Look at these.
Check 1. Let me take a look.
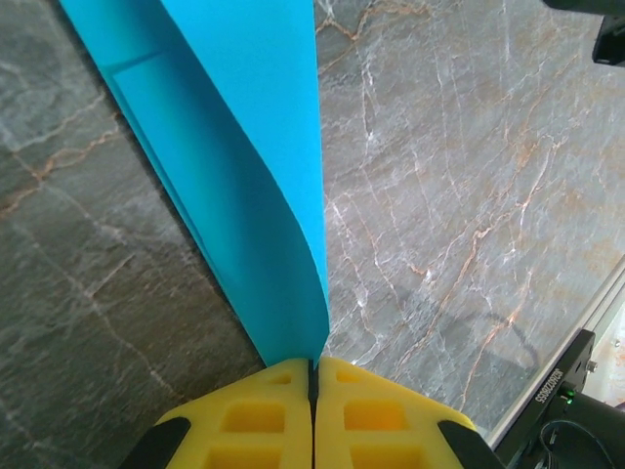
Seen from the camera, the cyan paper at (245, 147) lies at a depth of 2.7 inches.
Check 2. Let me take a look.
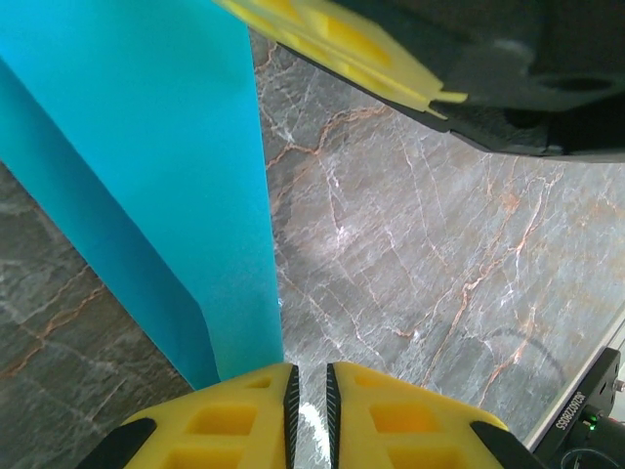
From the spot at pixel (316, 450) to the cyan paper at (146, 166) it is 3.9 inches.
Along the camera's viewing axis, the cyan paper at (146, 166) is 2.8 inches out.
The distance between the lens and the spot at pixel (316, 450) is 4.7 inches.
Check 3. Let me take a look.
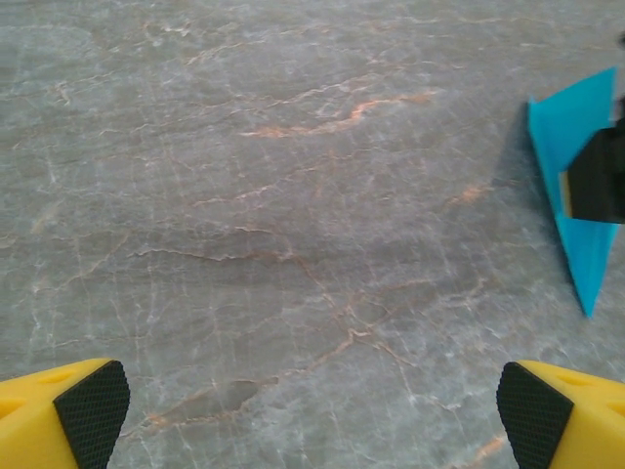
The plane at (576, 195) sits 10.0 inches from the camera.
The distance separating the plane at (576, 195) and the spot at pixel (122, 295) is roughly 11.8 inches.
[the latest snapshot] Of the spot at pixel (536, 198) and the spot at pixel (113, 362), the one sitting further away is the spot at pixel (536, 198).
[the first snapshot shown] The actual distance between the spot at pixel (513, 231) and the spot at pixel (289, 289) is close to 5.5 inches.
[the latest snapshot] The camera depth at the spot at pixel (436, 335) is 10.1 inches.
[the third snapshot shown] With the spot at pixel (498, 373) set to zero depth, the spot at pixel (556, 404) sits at -7.0 inches.
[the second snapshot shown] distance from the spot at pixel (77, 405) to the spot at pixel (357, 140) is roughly 3.5 inches
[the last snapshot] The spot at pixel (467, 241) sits 11.4 inches from the camera.
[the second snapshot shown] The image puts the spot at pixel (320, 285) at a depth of 4.2 inches.
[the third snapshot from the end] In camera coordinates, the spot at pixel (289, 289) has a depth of 3.3 inches.
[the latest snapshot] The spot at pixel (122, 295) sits 9.2 inches from the camera.
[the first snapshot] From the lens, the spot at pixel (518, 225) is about 7.2 inches away.
